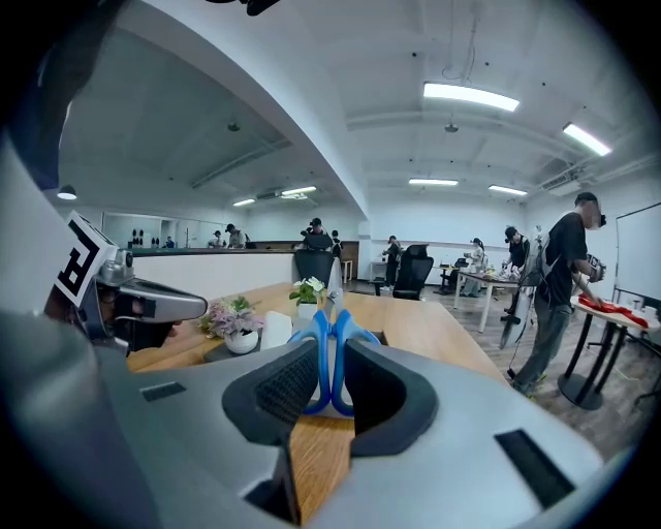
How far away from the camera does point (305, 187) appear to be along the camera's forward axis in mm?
4234

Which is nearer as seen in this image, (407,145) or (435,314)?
(435,314)

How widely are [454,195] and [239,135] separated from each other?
5890 millimetres

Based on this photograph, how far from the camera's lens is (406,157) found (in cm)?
318.4

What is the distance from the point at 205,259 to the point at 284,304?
0.39 m

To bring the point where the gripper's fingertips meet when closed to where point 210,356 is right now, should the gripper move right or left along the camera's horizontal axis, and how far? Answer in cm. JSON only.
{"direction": "left", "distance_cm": 20.6}

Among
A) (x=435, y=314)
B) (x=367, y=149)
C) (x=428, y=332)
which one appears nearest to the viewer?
(x=428, y=332)

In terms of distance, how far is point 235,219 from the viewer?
18.908 ft

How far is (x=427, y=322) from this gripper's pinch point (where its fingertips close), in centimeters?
56.3

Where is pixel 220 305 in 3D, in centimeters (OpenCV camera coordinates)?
(-30.3, 11.2, 36.7)

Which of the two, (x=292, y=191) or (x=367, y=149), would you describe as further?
(x=292, y=191)

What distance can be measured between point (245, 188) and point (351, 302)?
6030 millimetres

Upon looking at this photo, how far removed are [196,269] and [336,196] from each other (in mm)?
5249

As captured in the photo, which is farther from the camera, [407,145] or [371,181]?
[371,181]

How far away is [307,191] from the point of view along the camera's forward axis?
15.780 feet

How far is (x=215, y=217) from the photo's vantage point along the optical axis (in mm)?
5055

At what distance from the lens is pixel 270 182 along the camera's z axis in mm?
4581

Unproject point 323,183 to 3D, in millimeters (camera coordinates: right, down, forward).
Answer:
(-246, -2489, 4497)

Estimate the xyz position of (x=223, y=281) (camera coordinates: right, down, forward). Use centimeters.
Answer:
(-50.6, 8.1, 64.7)

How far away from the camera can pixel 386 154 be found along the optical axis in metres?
3.20

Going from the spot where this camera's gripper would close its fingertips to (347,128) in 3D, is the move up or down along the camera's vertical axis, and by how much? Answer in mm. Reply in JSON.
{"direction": "up", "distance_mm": 2611}

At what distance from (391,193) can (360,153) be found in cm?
183.7

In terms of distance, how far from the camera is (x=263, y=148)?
115.39 inches

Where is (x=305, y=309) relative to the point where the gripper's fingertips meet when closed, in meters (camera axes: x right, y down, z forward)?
(-0.078, 0.091, 0.378)

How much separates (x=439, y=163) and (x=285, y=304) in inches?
185.97

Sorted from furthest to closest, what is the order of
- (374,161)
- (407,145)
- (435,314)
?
(374,161)
(407,145)
(435,314)

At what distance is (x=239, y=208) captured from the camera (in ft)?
19.16
